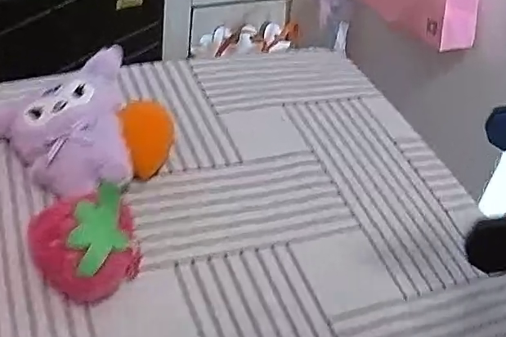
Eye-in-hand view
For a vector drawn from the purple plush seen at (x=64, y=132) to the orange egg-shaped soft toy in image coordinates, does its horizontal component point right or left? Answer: right
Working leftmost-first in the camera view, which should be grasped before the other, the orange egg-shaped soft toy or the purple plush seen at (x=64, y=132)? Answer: the purple plush
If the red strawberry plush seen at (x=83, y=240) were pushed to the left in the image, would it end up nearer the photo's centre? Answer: no
